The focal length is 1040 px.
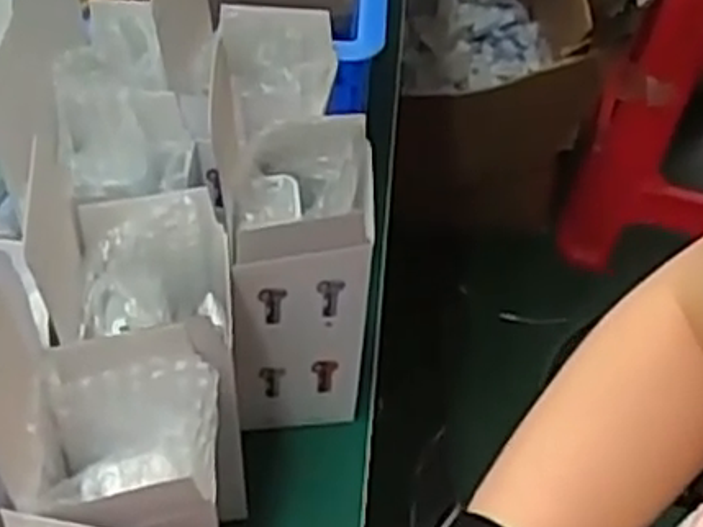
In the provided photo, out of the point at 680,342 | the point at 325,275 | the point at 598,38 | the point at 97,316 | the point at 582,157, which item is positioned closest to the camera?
the point at 680,342

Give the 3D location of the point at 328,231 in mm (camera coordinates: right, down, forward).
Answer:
(-11, -15, 484)

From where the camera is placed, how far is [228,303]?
508 millimetres

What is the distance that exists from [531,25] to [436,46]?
0.154m

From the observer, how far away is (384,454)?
1.442 metres

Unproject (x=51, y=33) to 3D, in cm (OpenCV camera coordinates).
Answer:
(-15.0, -11.5, 51.5)

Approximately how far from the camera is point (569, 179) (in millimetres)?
1589

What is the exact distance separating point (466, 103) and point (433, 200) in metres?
0.212

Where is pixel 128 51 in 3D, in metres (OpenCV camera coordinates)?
(-0.118, -0.112, 0.546)

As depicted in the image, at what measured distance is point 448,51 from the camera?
1.699m

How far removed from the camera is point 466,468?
4.775ft

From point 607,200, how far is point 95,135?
1224mm

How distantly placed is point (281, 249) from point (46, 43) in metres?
0.158

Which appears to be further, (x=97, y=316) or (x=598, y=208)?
(x=598, y=208)

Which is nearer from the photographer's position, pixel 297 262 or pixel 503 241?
pixel 297 262

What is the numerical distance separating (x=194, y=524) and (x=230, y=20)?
272mm

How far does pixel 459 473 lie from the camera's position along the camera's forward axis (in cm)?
145.4

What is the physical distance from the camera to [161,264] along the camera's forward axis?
0.471 m

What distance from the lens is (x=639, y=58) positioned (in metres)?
1.378

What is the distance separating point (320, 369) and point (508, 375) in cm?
93.5

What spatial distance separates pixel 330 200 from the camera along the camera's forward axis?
0.481 meters

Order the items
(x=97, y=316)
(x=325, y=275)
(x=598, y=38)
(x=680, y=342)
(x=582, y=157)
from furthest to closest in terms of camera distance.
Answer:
(x=582, y=157)
(x=598, y=38)
(x=325, y=275)
(x=97, y=316)
(x=680, y=342)
